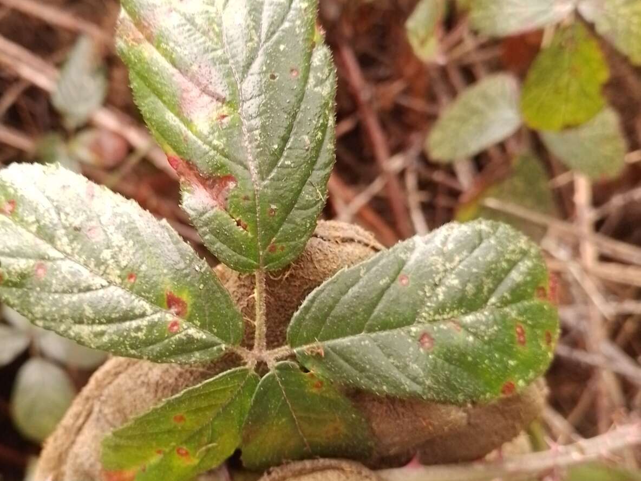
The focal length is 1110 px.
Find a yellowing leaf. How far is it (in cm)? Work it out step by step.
Pixel: (564, 81)
Edge pixels: (542, 129), (588, 30)
Size in pixels = √((588 - 542)² + (129 - 30)²) = 109 px
True size ≈ 2.9 cm
Depth = focal length · true size / size in pixels = 1110 · 2.9 / 109 = 29.5 cm
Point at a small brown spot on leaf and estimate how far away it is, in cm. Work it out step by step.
Pixel: (204, 180)
Edge pixels: (168, 159), (228, 194)
Size in pixels = √((228 - 168)² + (194 - 159)²) = 69 px
True size ≈ 1.2 cm
Depth = focal length · true size / size in pixels = 1110 · 1.2 / 69 = 19.3 cm
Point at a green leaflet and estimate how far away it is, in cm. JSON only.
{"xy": [233, 85], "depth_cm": 19.3}
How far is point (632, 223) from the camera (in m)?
0.400
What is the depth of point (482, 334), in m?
0.200
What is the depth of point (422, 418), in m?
0.227
